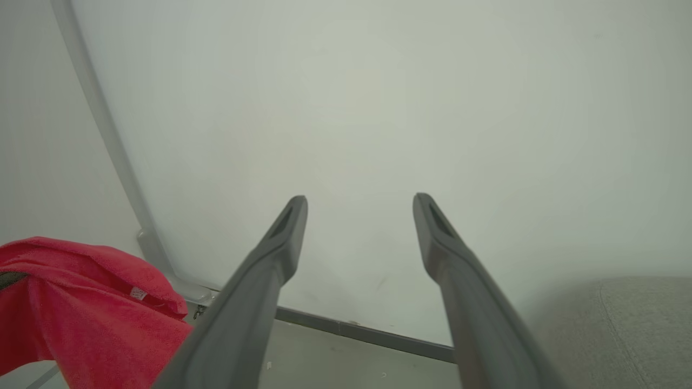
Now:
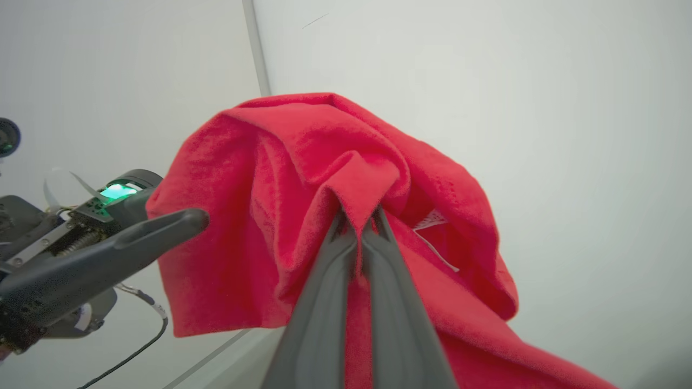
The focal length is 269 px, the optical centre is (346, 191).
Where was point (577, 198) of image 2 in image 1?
[428, 120]
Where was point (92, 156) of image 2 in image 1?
out of view
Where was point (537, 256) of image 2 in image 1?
[394, 188]
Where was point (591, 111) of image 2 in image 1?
[441, 14]
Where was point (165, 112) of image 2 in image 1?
out of view
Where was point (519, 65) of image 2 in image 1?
out of view
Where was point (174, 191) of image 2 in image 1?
moved
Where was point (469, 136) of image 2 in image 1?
[319, 48]
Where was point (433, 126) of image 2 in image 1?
[278, 35]
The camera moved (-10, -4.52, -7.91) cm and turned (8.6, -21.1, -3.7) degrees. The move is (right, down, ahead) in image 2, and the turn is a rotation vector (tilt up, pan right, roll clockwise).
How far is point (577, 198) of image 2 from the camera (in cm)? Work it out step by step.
Same point in image 1: (428, 120)
Lens distortion: small
Corrected for the turn = (428, 120) rotated by (-8.6, 21.1, 3.7) degrees = (556, 162)
Parallax in y = 162 − 198 = -36 px
Pixels from centre = 162 − 191 = -29 px
Depth = (focal length × move down − pixels from centre × move ahead) ÷ parallax = (269 × (-4.52) − (-29) × (-7.91)) ÷ (-36) = (-1215.88 − 229.39) ÷ (-36) = -1445.27 ÷ (-36) = 40.1 cm
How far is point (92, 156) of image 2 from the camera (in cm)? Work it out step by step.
Same point in image 1: out of view, so can't triangulate
Depth by eye ≈ 48.1 cm
